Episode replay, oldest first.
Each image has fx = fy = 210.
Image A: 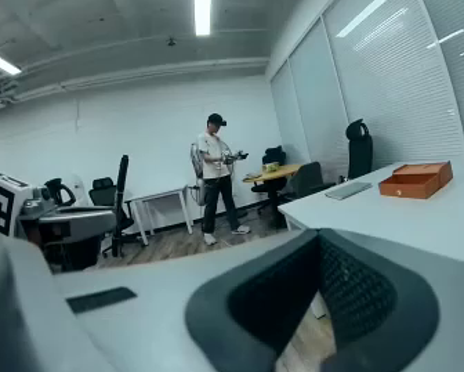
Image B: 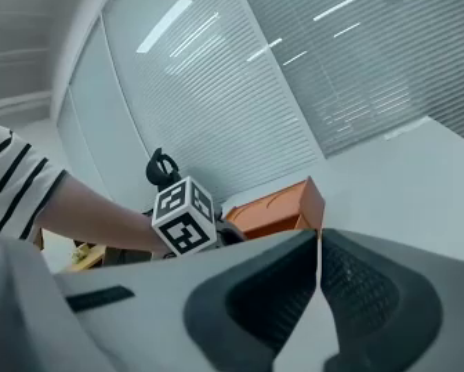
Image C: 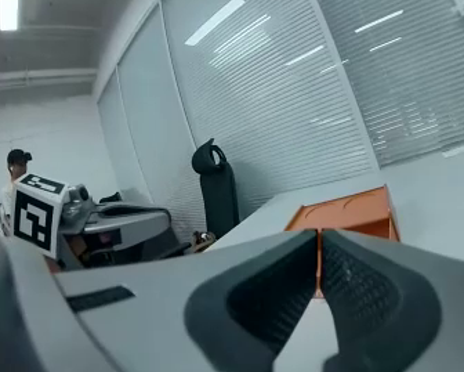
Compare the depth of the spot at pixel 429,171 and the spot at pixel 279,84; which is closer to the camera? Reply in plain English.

The spot at pixel 429,171 is in front.

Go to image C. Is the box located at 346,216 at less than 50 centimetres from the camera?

Yes

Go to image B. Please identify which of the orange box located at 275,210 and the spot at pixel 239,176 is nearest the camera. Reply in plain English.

That would be the orange box located at 275,210.

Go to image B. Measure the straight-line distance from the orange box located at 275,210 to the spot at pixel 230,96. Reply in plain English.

Best guess: 67 centimetres.

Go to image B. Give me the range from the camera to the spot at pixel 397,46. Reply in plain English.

The camera is 45 centimetres from the spot at pixel 397,46.

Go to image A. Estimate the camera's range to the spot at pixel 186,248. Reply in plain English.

Estimated at 306 centimetres.

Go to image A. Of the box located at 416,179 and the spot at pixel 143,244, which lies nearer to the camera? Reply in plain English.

That would be the box located at 416,179.

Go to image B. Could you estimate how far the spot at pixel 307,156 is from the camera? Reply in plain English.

That's 85 centimetres.

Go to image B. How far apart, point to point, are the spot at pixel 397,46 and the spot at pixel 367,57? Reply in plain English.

~12 centimetres

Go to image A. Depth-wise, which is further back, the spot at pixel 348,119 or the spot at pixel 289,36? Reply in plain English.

Farther: the spot at pixel 289,36

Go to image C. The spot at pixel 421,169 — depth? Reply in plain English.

Estimated at 52 centimetres.

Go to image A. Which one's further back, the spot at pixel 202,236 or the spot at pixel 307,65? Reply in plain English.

The spot at pixel 202,236, I'd say.

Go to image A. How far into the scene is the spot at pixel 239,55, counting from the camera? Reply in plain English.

348 centimetres or so.

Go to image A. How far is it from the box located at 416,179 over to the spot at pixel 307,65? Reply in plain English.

About 208 centimetres, straight-line.

